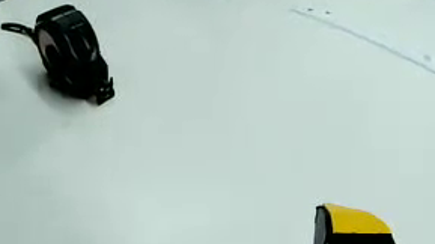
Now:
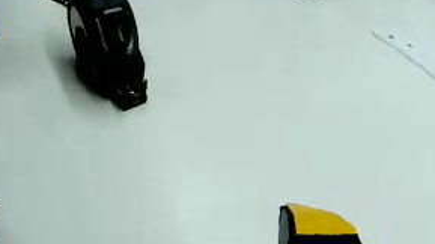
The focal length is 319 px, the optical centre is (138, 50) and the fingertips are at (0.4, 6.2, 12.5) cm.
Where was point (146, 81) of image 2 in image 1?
[112, 79]
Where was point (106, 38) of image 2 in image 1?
[75, 49]
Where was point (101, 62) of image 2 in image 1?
[72, 71]
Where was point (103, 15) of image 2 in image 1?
[70, 31]
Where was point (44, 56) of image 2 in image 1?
[20, 75]
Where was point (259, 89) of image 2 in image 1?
[204, 70]
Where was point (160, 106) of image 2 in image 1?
[126, 97]
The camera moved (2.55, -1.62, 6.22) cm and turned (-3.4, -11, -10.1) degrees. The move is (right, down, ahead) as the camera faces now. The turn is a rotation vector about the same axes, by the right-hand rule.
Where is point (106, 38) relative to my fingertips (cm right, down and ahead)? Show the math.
Match in image 1: (75, 49)
Lens distortion: small
Without the rotation = (75, 49) rotated by (3.4, 11, 10.1) degrees = (139, 25)
Parallax in x = 139 - 106 = 33 px
Pixels from centre = 139 - 138 = 1 px
Depth = (focal length · move right - pixels from centre · move ahead) / parallax = (319 · 2.55 - 1 · 6.22) / 33 = (813.45 - 6.22) / 33 = 807.23 / 33 = 24.5 cm
Right of the camera = (x - centre x) · depth / focal length = (106 - 138) · 24.5 / 319 = -2.5 cm
Down from the camera = (y - centre y) · depth / focal length = (38 - 50) · 24.5 / 319 = -0.9 cm
From the fingertips = (right, down, depth) - fingertips = (-2.5, -0.9, 24.5) - (0.4, 6.2, 12.5) = (-2.9, -7.1, 12.0) cm
Between the fingers? no
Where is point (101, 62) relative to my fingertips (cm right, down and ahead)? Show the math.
Match in image 1: (72, 71)
Lens distortion: small
Without the rotation = (72, 71) rotated by (3.4, 11, 10.1) degrees = (133, 46)
Parallax in x = 133 - 101 = 32 px
Pixels from centre = 133 - 138 = -5 px
Depth = (focal length · move right - pixels from centre · move ahead) / parallax = (319 · 2.55 - (-5) · 6.22) / 32 = (813.45 - (-31.1)) / 32 = 844.55 / 32 = 26.4 cm
Right of the camera = (x - centre x) · depth / focal length = (101 - 138) · 26.4 / 319 = -3.1 cm
Down from the camera = (y - centre y) · depth / focal length = (62 - 50) · 26.4 / 319 = 1.0 cm
From the fingertips = (right, down, depth) - fingertips = (-3.1, 1.0, 26.4) - (0.4, 6.2, 12.5) = (-3.5, -5.2, 13.9) cm
Between the fingers? no
